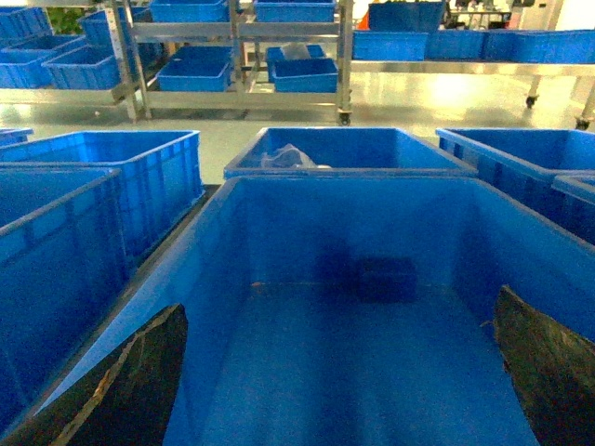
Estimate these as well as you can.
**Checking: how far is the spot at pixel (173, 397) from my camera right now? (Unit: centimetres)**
9.1

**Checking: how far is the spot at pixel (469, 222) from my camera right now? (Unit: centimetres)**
46.3

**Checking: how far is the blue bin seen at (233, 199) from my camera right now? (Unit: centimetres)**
43.7

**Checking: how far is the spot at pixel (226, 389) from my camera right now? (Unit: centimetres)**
36.2

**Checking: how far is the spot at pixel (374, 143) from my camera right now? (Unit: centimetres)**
92.8

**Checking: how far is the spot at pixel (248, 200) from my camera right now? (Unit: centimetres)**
49.0

